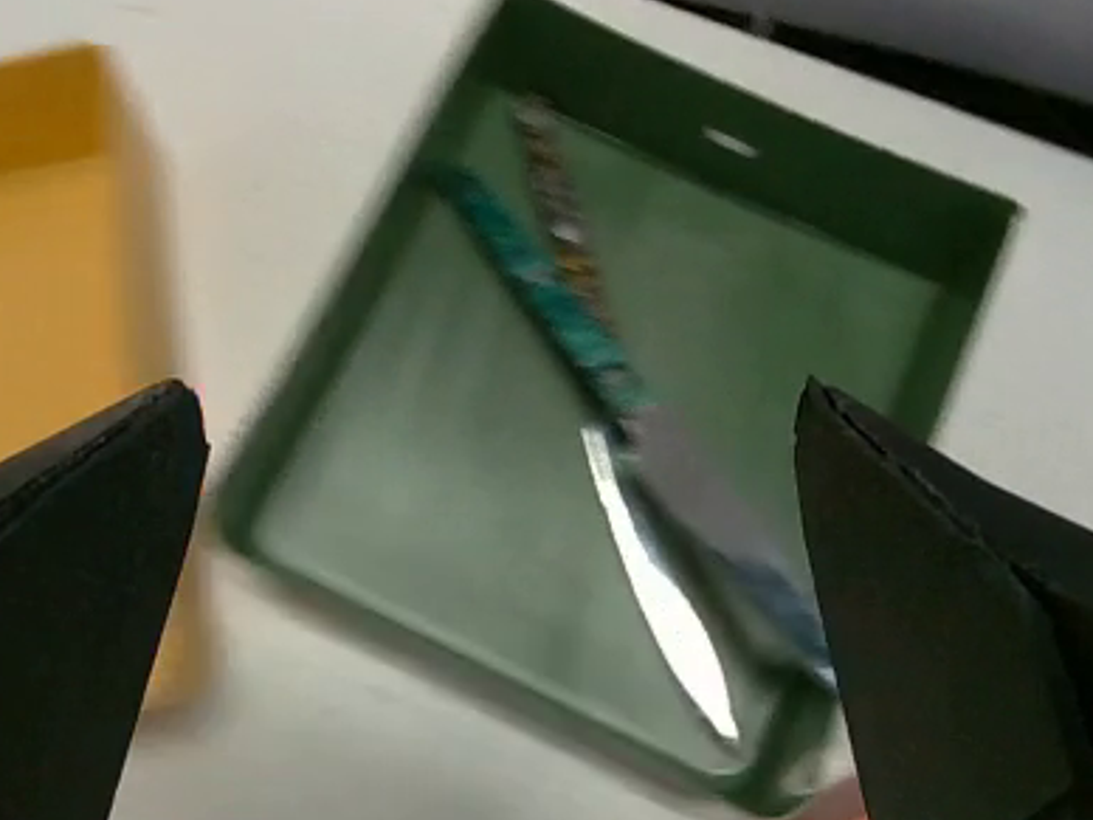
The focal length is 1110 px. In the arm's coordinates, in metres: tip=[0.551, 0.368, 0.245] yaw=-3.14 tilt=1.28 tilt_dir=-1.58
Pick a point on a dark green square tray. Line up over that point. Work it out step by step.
Dark green square tray: pixel (432, 440)
Going straight down, the gripper lands at: (492, 604)
Error right in the image ≈ -0.022 m
Error up in the image ≈ 0.053 m
Image right, in the arm's axes = (cos(yaw), sin(yaw)) = (cos(-3.14), sin(-3.14)) = (-1.000, -0.002)
Image up, in the arm's axes = (-sin(yaw), cos(yaw)) = (0.002, -1.000)
Move = error right · image right + error up · image up = -0.022 · (-1.000, -0.002) + 0.053 · (0.002, -1.000) = (0.022, -0.053) m
Goal = tip + move = (0.551, 0.368) + (0.022, -0.053) = (0.573, 0.315) m
Length of the move = √(0.022² + (-0.053)²) = 0.057 m
Lined up to begin with (within 0.02 m)? 0.057 ≥ 0.02, so no
